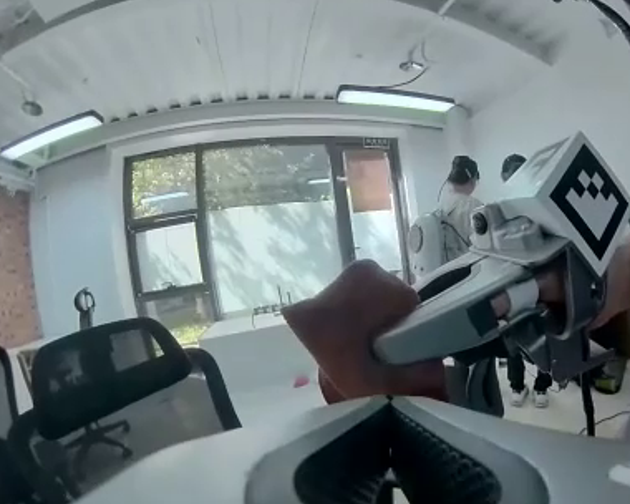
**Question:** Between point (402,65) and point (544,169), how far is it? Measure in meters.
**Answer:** roughly 2.352m

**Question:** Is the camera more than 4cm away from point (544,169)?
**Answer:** yes

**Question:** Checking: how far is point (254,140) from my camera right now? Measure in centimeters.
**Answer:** roughly 315.4cm

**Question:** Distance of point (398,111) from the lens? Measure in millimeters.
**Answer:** roughly 2978mm

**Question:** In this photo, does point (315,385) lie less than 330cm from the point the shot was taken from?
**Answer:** yes

